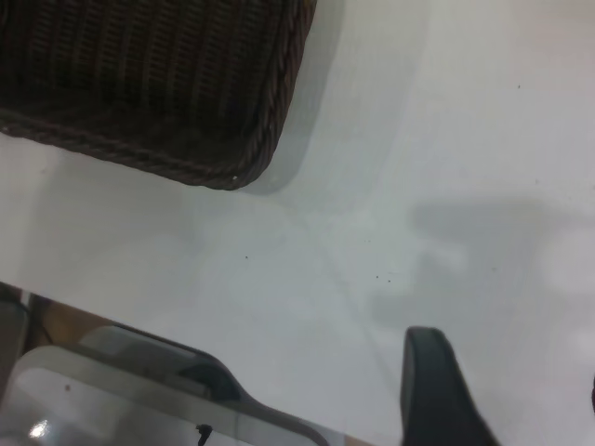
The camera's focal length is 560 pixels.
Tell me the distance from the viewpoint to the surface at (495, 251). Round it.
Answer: 43 cm
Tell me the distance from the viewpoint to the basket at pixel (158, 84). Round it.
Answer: 46 cm
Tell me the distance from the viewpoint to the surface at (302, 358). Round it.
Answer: 45 cm
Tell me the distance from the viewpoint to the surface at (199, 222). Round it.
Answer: 47 cm
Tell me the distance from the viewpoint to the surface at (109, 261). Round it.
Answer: 48 cm
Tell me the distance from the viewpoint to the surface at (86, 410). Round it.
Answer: 82 cm
